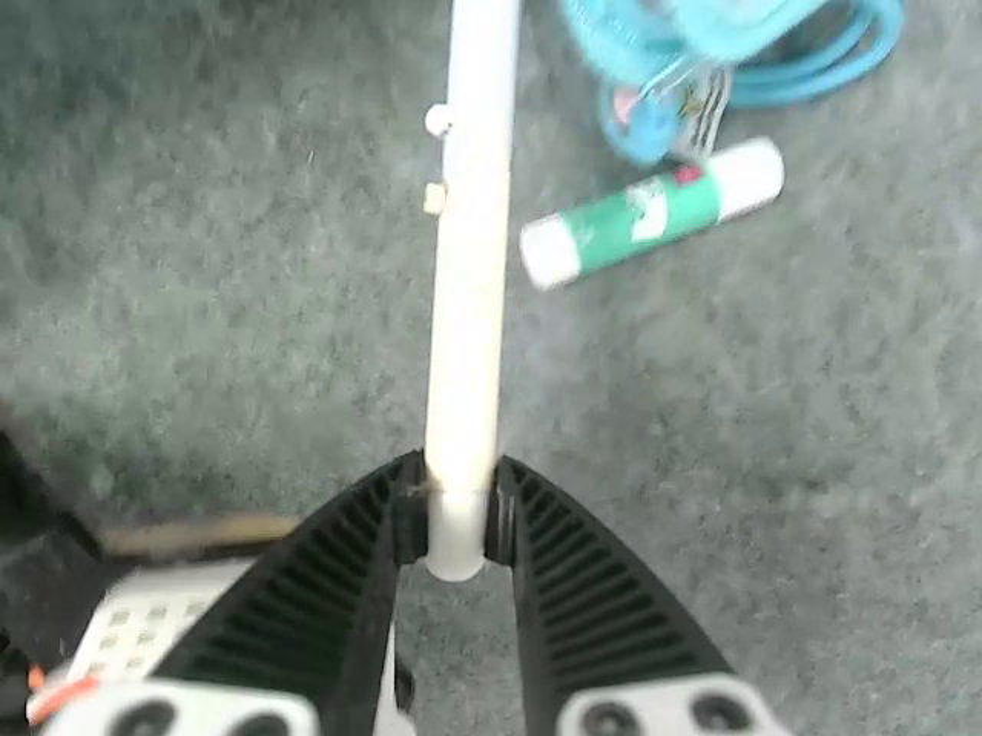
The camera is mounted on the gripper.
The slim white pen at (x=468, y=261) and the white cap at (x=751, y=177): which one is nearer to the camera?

slim white pen

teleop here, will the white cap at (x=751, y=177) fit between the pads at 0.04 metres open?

Yes.

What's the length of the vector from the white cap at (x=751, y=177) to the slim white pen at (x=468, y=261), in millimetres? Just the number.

147

